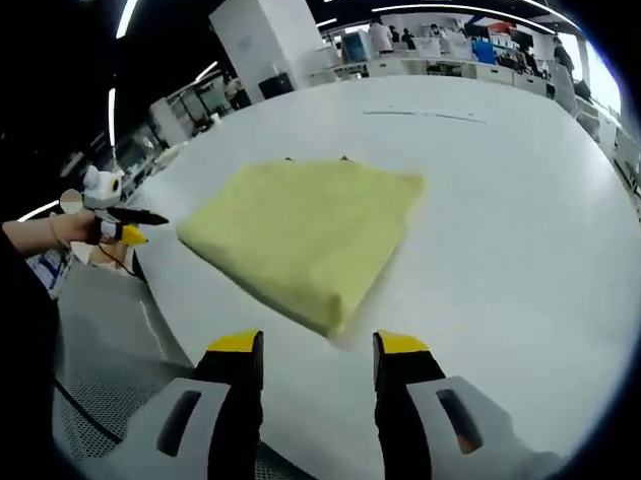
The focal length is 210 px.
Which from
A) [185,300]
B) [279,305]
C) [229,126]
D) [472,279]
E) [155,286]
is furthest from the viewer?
[229,126]

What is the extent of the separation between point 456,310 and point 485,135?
1.084 feet

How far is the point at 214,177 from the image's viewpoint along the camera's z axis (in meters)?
0.483

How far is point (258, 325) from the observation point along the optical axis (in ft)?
0.593

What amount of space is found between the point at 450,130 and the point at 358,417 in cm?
42.6

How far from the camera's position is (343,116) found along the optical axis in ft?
1.564

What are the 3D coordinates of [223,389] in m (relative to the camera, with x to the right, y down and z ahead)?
(-0.032, 0.050, 0.054)

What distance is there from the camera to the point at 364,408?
11.0cm

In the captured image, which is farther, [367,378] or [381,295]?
[381,295]

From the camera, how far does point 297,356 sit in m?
0.152

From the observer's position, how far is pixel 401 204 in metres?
0.213

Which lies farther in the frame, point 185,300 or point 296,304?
point 185,300

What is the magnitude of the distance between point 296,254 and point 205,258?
15.3 cm

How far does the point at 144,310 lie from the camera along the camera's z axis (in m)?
0.246

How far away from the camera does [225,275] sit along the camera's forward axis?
9.36 inches

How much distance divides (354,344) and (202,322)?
0.544 feet

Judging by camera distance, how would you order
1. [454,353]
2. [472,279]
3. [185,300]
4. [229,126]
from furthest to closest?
[229,126] > [185,300] > [472,279] > [454,353]

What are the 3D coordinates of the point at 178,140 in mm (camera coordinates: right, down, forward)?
(-4117, -2897, 4766)

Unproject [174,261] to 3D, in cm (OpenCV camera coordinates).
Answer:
(-24.4, 3.6, 29.9)

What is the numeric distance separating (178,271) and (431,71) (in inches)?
200.70

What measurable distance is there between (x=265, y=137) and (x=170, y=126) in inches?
254.01

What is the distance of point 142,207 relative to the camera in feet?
2.159

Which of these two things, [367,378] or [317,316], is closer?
[367,378]
